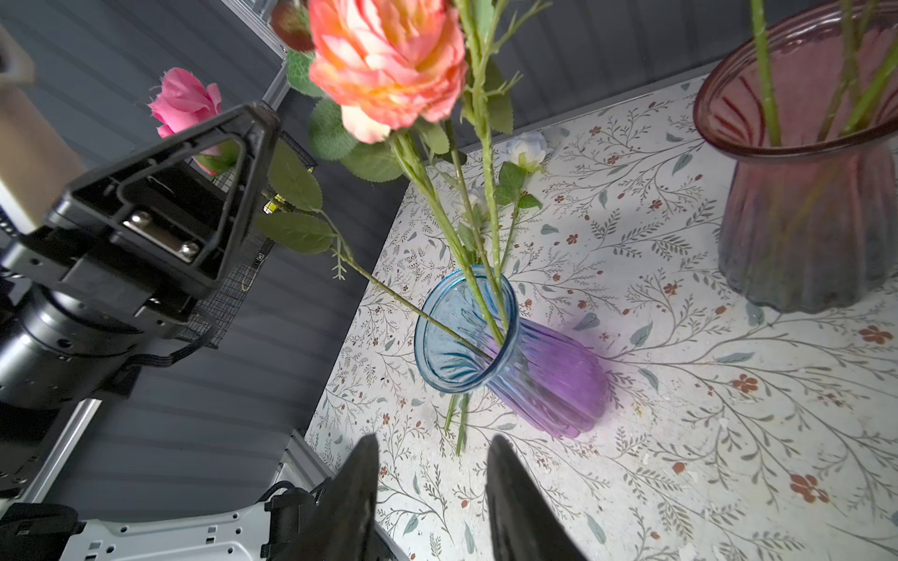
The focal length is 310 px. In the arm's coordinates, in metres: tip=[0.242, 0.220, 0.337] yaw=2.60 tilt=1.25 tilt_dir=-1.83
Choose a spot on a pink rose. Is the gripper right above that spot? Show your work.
Pink rose: pixel (391, 67)
Going straight down, the gripper lands at: (659, 512)
Gap right in the picture ~ 0.025 m (measured parallel to the ground, though from here the point appears left of the landing spot)
Gap up in the picture ~ 0.122 m
Picture right, in the arm's axes = (cos(yaw), sin(yaw)) = (cos(2.60), sin(2.60)) = (-0.857, 0.516)
Picture up, in the arm's axes = (-sin(yaw), cos(yaw)) = (-0.516, -0.857)
Move = gap right * picture right + gap up * picture up = 0.025 * (-0.857, 0.516) + 0.122 * (-0.516, -0.857) = (-0.084, -0.092) m
New position = tip + move = (0.242, 0.220) + (-0.084, -0.092) = (0.158, 0.128) m
Length of the move = sqrt((-0.084)**2 + (-0.092)**2) = 0.125 m
Lined up (within 0.02 m)? 0.125 >= 0.02, so no
